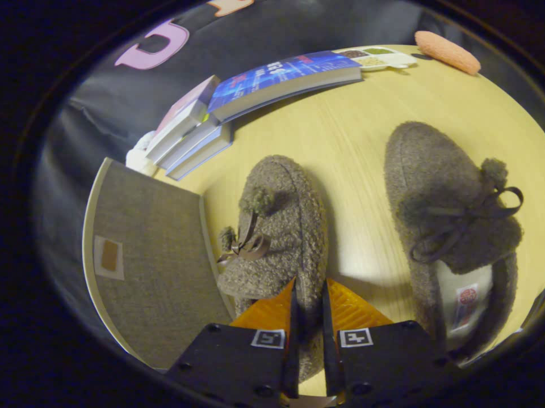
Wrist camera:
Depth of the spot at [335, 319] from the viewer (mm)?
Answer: 75 mm
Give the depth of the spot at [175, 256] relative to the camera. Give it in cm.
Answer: 19.7 cm
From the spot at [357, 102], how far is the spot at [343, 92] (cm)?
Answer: 4.4 cm
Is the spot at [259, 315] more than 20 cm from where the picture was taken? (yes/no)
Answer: No
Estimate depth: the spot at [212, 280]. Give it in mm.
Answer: 228 mm
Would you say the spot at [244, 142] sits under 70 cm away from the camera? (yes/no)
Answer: Yes
